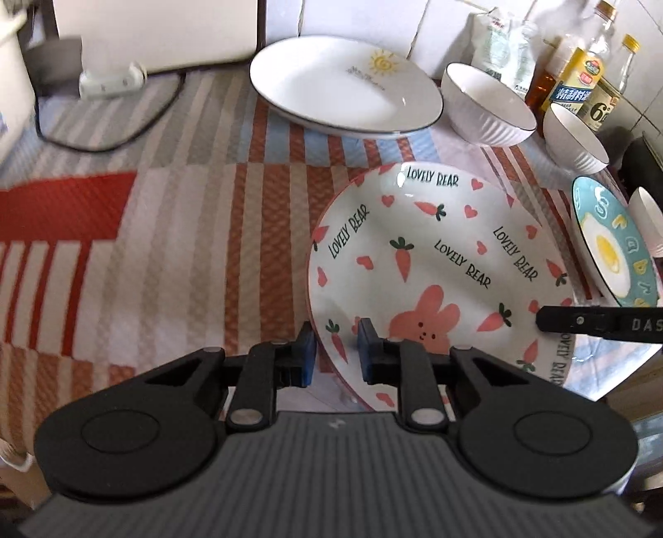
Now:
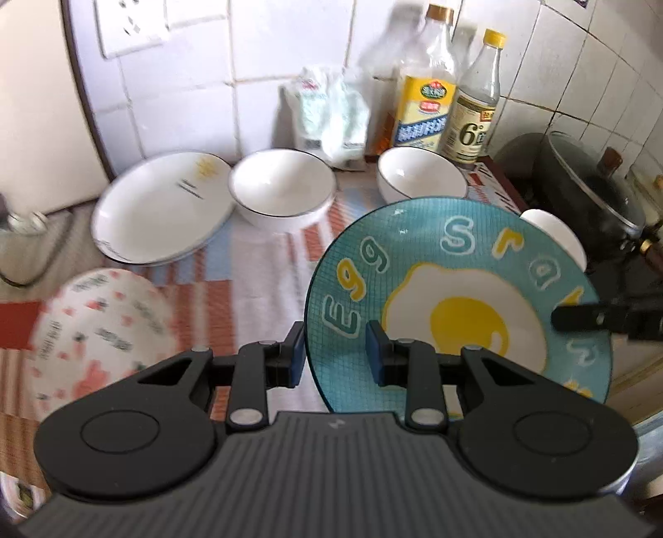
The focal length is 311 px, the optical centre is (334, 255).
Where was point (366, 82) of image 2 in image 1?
[537, 40]
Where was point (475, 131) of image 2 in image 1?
[604, 111]
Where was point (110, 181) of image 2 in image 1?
[261, 47]
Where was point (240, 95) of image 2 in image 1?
[433, 5]
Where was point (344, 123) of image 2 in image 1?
[517, 66]
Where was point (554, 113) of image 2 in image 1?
[641, 116]
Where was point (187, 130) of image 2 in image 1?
[367, 20]
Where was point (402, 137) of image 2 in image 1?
[560, 96]
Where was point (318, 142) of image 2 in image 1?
[499, 75]
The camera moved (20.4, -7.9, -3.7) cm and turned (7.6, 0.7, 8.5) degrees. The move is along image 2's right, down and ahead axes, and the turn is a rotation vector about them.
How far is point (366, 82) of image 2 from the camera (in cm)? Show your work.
Same point in image 1: (537, 40)
Lens distortion: too large to triangulate
Depth ≈ 37.9 cm
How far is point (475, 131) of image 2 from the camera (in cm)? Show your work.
Same point in image 1: (604, 111)
Lens distortion: too large to triangulate
Depth ≈ 40.2 cm
